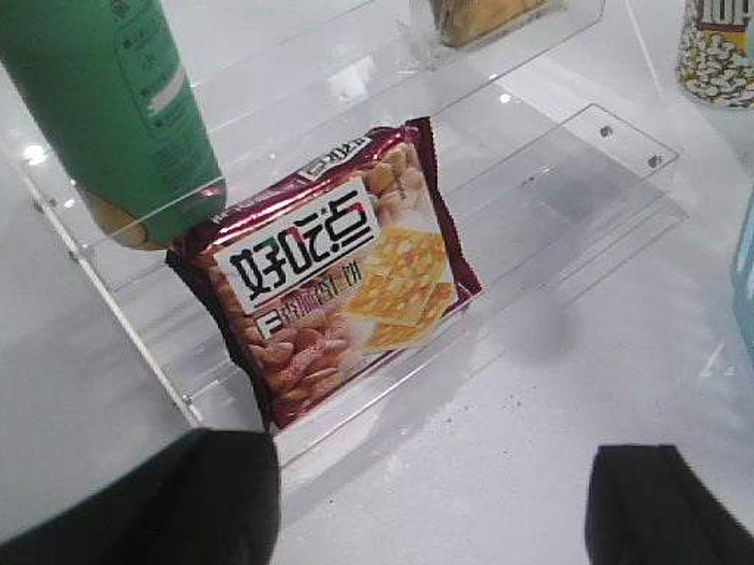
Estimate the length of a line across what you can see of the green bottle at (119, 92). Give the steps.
Physical size ~ 6.5 cm
Opposite edges: (46, 136), (179, 57)
Size in pixels = sqrt((179 - 46)**2 + (136 - 57)**2) = 155 px
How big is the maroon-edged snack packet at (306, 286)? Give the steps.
Physical size ~ 13.3 cm
Opposite edges: (224, 336), (444, 204)
Size in pixels = sqrt((444 - 224)**2 + (336 - 204)**2) = 257 px
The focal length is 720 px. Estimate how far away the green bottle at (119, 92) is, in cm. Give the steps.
Depth = focal length * physical size / size in pixels = 720 * 6.5 / 155 = 30.2 cm
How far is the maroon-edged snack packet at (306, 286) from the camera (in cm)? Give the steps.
Depth = focal length * physical size / size in pixels = 720 * 13.3 / 257 = 37.3 cm
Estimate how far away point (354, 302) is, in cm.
37.4
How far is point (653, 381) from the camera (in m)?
0.41
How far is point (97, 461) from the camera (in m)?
0.40
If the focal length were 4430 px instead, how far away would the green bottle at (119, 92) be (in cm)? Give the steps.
Depth = focal length * physical size / size in pixels = 4430 * 6.5 / 155 = 185.8 cm
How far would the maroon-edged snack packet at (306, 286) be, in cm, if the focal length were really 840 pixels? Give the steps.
Depth = focal length * physical size / size in pixels = 840 * 13.3 / 257 = 43.5 cm
